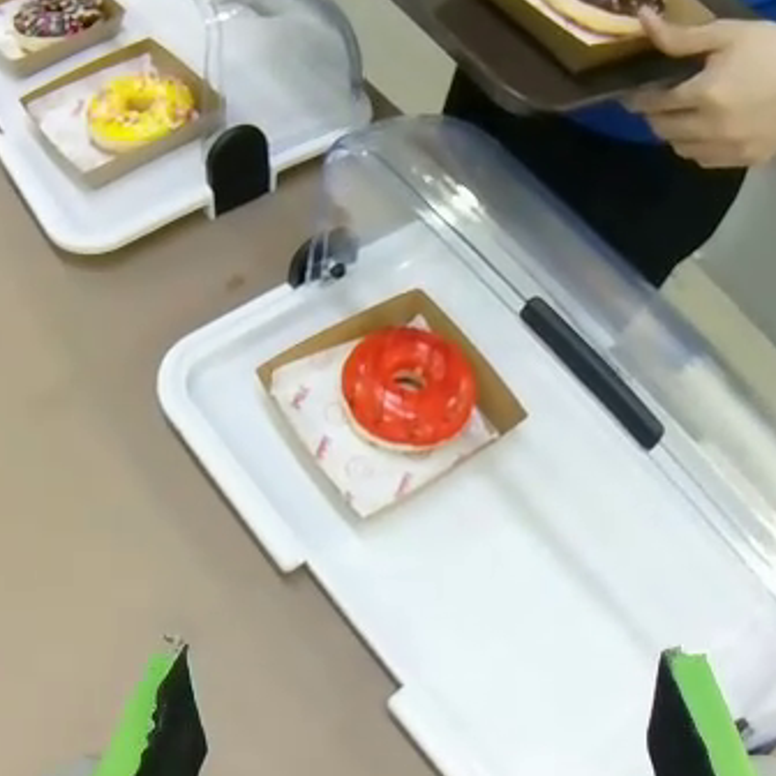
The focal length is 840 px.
Is the donut at (409, 386)'s width bigger than 0.15 metres? Yes or no?
Answer: no
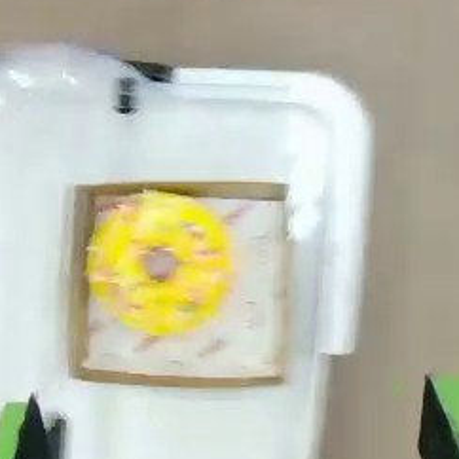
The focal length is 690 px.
Is the cardboard box at (90, 194)'s width bigger than 0.06 metres? Yes or no?
Answer: yes
